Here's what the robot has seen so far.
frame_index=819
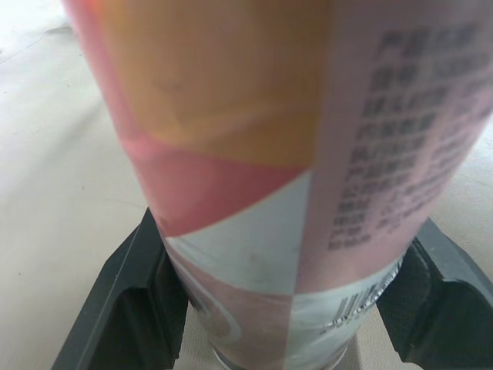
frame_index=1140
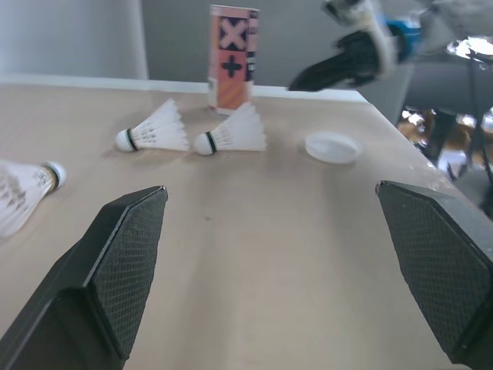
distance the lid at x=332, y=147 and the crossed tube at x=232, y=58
190 millimeters.

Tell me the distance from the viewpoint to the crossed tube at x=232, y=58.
427 millimeters.

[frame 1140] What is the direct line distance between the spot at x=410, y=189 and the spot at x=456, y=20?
371 millimeters.

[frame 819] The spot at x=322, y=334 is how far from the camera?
61 millimeters.

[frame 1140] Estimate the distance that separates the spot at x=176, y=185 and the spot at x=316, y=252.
151 millimeters.

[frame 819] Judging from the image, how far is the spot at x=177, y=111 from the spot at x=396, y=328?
66 millimeters.

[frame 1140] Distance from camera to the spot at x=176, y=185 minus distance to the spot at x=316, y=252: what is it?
73 millimeters.

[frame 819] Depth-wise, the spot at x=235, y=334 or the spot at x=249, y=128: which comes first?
The spot at x=249, y=128.

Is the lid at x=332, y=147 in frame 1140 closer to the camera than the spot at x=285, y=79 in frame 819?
No.

